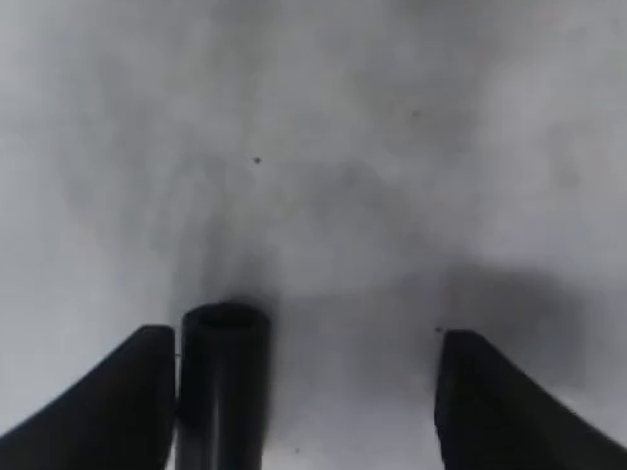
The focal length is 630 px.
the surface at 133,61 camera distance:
12.5 cm
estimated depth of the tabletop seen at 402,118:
12.0 cm
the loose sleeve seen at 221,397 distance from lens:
12.3 cm
